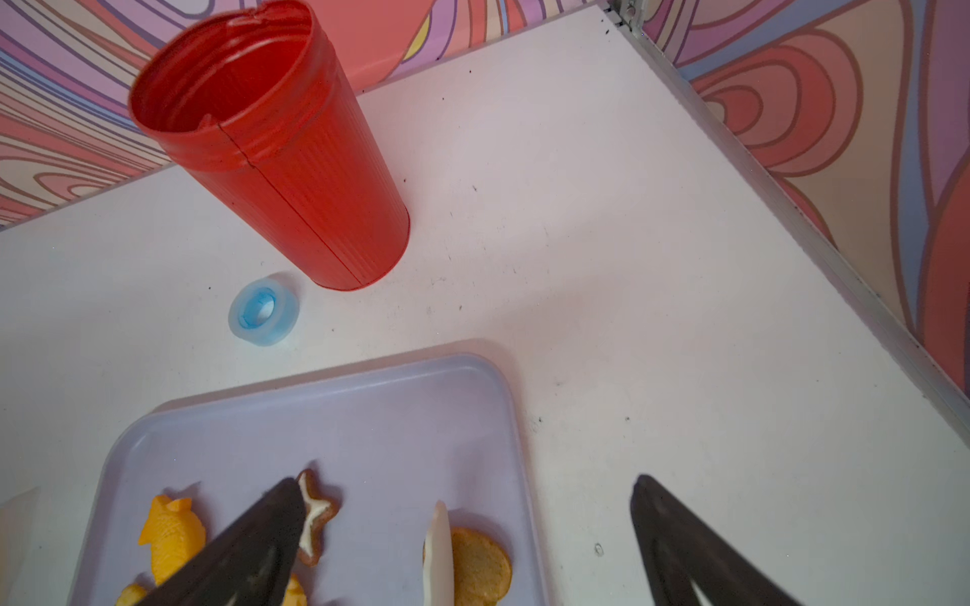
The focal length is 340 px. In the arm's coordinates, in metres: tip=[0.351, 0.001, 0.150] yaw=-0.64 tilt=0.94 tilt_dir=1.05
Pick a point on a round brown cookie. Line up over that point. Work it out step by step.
Round brown cookie: pixel (483, 566)
Going straight down, the gripper lands at: (504, 490)
Error right in the picture ≈ -0.013 m
Error up in the picture ≈ -0.037 m
Picture right, in the arm's axes = (cos(yaw), sin(yaw)) = (cos(-0.64), sin(-0.64)) = (0.802, -0.597)
Picture up, in the arm's axes = (-sin(yaw), cos(yaw)) = (0.597, 0.802)
Move = error right * picture right + error up * picture up = -0.013 * (0.802, -0.597) + (-0.037) * (0.597, 0.802) = (-0.033, -0.022) m
New position = tip + move = (0.351, 0.001) + (-0.033, -0.022) = (0.318, -0.021) m
Length of the move = sqrt((-0.033)^2 + (-0.022)^2) = 0.040 m
Lined up to begin with (within 0.02 m)? 0.040 >= 0.02, so no
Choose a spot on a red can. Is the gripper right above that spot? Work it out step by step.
Red can: pixel (271, 122)
Going straight down, the gripper lands at: (504, 490)
Error right in the picture ≈ -0.103 m
Error up in the picture ≈ 0.153 m
Picture right, in the arm's axes = (cos(yaw), sin(yaw)) = (cos(-0.64), sin(-0.64)) = (0.802, -0.597)
Picture up, in the arm's axes = (-sin(yaw), cos(yaw)) = (0.597, 0.802)
Move = error right * picture right + error up * picture up = -0.103 * (0.802, -0.597) + 0.153 * (0.597, 0.802) = (0.009, 0.184) m
New position = tip + move = (0.351, 0.001) + (0.009, 0.184) = (0.360, 0.185) m
Length of the move = sqrt(0.009^2 + 0.184^2) = 0.184 m
Lined up (within 0.02 m)? 0.184 >= 0.02, so no
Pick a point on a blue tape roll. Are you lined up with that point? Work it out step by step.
Blue tape roll: pixel (264, 308)
Going straight down, the gripper lands at: (504, 490)
Error right in the picture ≈ -0.207 m
Error up in the picture ≈ 0.130 m
Picture right, in the arm's axes = (cos(yaw), sin(yaw)) = (cos(-0.64), sin(-0.64)) = (0.802, -0.597)
Picture up, in the arm's axes = (-sin(yaw), cos(yaw)) = (0.597, 0.802)
Move = error right * picture right + error up * picture up = -0.207 * (0.802, -0.597) + 0.130 * (0.597, 0.802) = (-0.088, 0.228) m
New position = tip + move = (0.351, 0.001) + (-0.088, 0.228) = (0.263, 0.229) m
Length of the move = sqrt((-0.088)^2 + 0.228^2) = 0.244 m
Lined up (within 0.02 m)? 0.244 >= 0.02, so no
